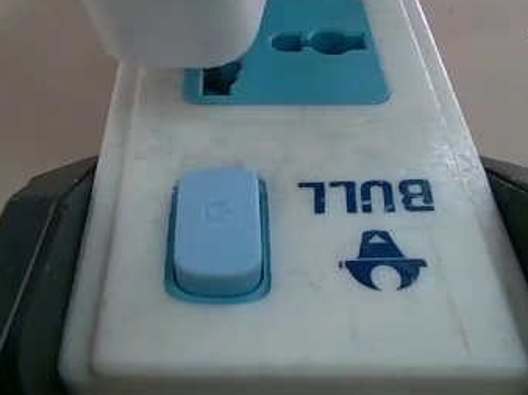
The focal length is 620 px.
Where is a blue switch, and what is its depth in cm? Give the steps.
Pixel: (216, 258)
Opposite edges: (171, 234), (266, 234)
Size in the image = 266 - 171 = 95 px
Real size ≈ 1.2 cm
Distance from the camera = focal length · real size / size in the image = 620 · 1.2 / 95 = 7.8 cm
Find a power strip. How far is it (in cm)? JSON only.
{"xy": [394, 339], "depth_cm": 7.0}
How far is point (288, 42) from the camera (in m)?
0.112
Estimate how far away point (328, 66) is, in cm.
10.5
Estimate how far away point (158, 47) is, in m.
0.082
